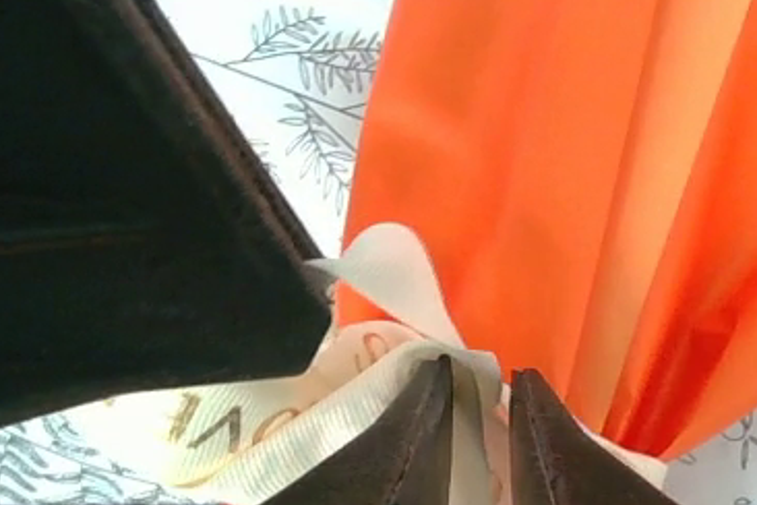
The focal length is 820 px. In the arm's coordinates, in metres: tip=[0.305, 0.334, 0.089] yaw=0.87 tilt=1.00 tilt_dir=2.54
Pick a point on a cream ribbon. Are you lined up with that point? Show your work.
Cream ribbon: pixel (228, 443)
Spot straight below the gripper: (478, 384)
Error right in the picture ≈ -0.038 m
Error up in the picture ≈ -0.010 m
Picture right, in the arm's axes = (cos(yaw), sin(yaw)) = (cos(0.87), sin(0.87)) = (0.645, 0.764)
Picture up, in the arm's axes = (-sin(yaw), cos(yaw)) = (-0.764, 0.645)
Move = error right × picture right + error up × picture up = -0.038 × (0.645, 0.764) + (-0.010) × (-0.764, 0.645) = (-0.017, -0.035) m
Target = tip + move = (0.305, 0.334) + (-0.017, -0.035) = (0.288, 0.299) m
Distance to move = √((-0.017)² + (-0.035)²) = 0.039 m
Lined up (within 0.02 m)? 0.039 ≥ 0.02, so no
